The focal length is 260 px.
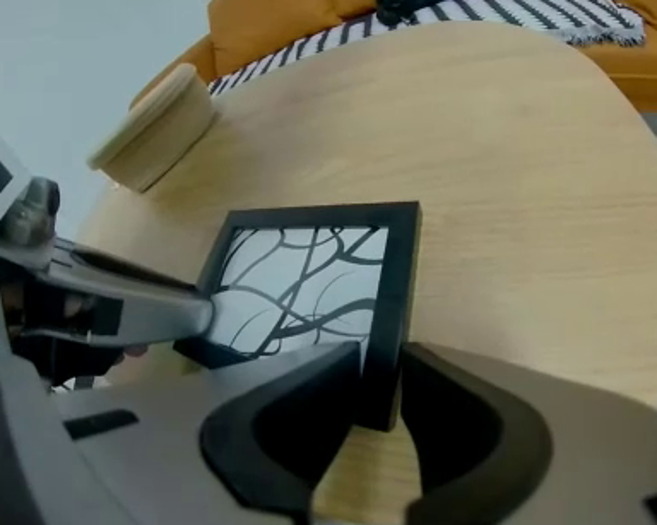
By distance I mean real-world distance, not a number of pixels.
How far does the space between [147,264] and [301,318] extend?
22.1 cm

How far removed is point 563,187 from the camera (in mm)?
103

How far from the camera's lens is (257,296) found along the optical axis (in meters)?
0.158

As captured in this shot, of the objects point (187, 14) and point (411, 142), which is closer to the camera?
point (411, 142)

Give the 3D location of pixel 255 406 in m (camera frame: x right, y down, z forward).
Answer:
(-0.020, 0.038, 0.066)

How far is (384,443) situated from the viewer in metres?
0.106

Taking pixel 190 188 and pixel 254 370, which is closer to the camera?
pixel 254 370

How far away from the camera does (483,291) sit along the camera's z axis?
110 millimetres

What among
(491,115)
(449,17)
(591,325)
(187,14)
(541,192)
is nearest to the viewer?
(591,325)

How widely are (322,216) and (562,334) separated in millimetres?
136

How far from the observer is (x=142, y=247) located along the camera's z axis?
0.288m

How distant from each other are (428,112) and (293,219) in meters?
0.138

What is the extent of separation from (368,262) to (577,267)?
0.106 metres

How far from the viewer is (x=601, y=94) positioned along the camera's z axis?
0.331ft

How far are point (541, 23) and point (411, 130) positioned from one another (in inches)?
18.99

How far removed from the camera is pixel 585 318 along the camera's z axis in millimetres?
81

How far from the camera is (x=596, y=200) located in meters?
0.091

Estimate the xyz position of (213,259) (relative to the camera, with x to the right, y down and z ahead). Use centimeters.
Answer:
(-8.0, -0.1, 17.8)

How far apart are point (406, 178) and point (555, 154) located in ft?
0.324

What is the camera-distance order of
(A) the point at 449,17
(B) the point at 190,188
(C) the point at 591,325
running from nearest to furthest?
(C) the point at 591,325
(B) the point at 190,188
(A) the point at 449,17

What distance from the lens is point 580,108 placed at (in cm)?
10.8

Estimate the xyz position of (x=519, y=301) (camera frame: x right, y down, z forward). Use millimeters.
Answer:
(87, 21, 100)

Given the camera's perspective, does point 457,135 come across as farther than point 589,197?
Yes
